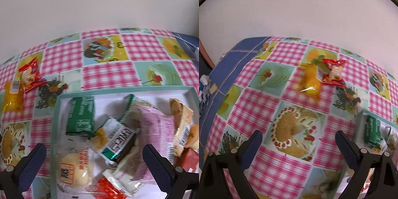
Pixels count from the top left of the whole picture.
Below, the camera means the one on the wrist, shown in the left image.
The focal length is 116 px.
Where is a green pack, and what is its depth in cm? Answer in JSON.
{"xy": [81, 118], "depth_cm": 18.1}
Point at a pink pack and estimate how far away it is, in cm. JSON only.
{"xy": [161, 126], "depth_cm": 12.4}
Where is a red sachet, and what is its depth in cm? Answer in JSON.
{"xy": [109, 196], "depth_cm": 14.7}
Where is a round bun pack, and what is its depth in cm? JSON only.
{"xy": [75, 169], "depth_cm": 13.8}
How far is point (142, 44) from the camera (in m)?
0.28
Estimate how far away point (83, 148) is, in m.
0.15
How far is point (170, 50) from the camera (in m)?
0.27
